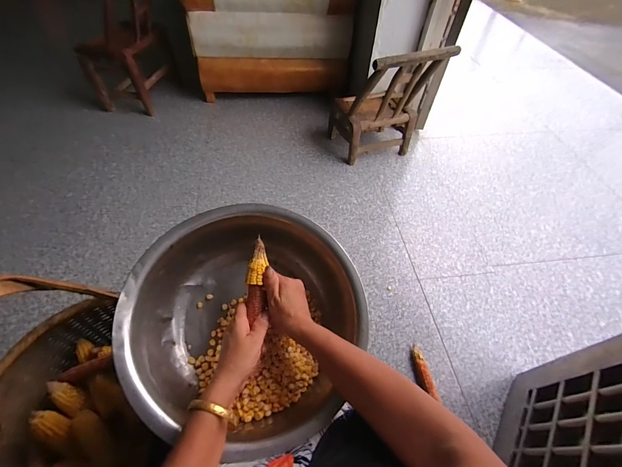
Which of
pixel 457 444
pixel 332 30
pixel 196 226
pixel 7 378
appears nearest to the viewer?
pixel 457 444

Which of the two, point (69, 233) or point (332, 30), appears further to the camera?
point (332, 30)

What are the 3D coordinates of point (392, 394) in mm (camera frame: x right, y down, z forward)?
(94, 187, 345)

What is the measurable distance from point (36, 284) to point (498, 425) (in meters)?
1.002

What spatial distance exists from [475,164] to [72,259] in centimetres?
163.8

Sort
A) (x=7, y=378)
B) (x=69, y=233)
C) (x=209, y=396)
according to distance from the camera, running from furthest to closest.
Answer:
(x=69, y=233) > (x=7, y=378) > (x=209, y=396)

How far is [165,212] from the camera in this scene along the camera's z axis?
3.685 feet

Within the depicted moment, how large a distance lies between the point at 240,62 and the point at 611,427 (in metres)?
1.665

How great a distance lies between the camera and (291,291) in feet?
1.421

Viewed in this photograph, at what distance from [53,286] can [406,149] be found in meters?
1.319

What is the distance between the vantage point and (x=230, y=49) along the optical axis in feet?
4.409

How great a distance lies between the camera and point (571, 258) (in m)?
1.056

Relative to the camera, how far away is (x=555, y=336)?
2.966ft

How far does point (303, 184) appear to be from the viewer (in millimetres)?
1252

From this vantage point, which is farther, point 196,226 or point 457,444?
point 196,226

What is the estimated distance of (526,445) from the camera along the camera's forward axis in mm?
631

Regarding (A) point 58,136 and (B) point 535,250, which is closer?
(B) point 535,250

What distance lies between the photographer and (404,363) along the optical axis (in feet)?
2.767

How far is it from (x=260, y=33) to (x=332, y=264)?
1.267 m

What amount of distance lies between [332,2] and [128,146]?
1147 mm

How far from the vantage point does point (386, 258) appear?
1.062 meters

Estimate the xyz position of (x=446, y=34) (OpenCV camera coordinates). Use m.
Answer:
(0.523, -0.768, 1.147)

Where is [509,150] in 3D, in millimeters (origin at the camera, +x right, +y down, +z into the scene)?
(938, -393, 1402)
